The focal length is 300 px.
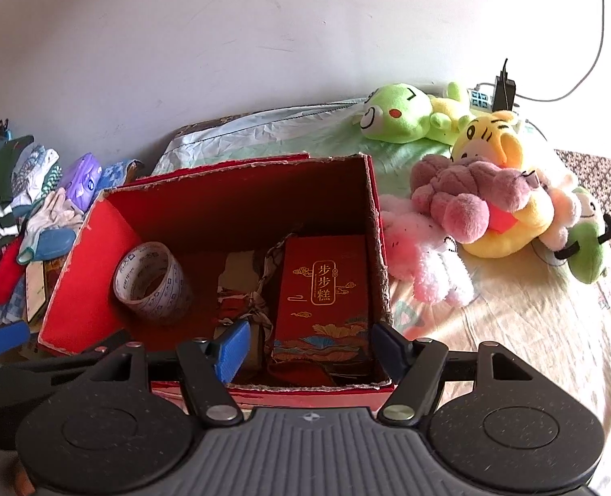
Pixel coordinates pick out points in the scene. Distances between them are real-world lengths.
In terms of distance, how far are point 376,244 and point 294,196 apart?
119 millimetres

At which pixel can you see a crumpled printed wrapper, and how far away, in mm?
(247,296), 282 mm

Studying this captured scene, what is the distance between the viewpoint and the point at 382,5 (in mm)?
398

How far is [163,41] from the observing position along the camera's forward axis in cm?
44.6

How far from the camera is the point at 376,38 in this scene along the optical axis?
455 mm

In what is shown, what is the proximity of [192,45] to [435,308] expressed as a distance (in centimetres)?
60.7

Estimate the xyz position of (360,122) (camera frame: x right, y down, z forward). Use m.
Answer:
(0.085, -0.193, 0.434)

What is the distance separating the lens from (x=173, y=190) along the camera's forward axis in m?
0.28

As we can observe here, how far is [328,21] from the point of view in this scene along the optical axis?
435mm

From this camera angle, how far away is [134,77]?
1.648ft

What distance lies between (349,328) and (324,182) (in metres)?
0.13

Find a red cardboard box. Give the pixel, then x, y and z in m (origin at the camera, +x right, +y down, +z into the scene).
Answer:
[76, 272], at (-0.233, 0.024, 0.242)

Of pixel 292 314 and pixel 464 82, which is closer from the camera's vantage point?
pixel 292 314

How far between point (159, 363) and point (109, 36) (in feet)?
2.25

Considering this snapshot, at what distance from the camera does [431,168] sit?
307 mm

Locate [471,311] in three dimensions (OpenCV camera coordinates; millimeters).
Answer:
(175, 67, 281)

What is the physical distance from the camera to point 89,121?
572 mm

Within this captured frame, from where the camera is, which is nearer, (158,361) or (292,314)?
(158,361)

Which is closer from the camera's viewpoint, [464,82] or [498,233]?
[498,233]
